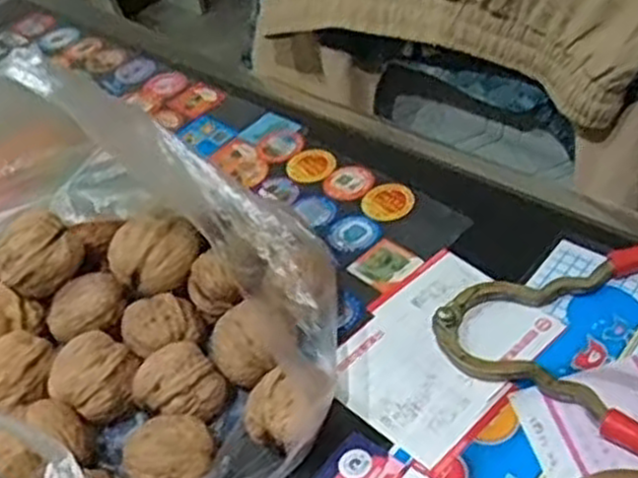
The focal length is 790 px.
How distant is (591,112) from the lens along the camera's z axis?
0.625m

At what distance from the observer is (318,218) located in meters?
0.462

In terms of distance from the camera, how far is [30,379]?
36.9 cm

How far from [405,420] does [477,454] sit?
3.7cm

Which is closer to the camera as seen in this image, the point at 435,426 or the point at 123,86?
the point at 435,426

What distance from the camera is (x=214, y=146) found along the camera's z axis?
53.1 cm

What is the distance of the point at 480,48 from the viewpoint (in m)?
0.689

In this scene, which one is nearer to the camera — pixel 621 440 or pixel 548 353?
pixel 621 440

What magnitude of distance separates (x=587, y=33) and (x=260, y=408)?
0.443 m

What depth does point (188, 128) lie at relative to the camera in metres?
0.546

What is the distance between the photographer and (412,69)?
29.40 inches

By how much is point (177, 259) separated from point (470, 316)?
0.483 feet

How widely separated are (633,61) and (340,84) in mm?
321

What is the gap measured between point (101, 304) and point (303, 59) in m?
0.507

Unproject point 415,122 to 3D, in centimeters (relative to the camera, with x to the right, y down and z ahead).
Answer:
(9.7, -11.7, 79.4)

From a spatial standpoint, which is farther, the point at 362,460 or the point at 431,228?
the point at 431,228

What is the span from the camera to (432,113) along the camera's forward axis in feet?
2.543

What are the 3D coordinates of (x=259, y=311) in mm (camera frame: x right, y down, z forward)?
(-26, 33, 365)

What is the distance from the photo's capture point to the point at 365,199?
46.7 centimetres

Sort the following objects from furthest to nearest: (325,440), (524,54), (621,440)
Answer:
1. (524,54)
2. (325,440)
3. (621,440)

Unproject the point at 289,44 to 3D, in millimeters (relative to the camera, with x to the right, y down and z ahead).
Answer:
(-29, -199, 839)

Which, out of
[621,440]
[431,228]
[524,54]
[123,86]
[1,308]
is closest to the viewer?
[621,440]

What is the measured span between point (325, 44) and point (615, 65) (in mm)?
309
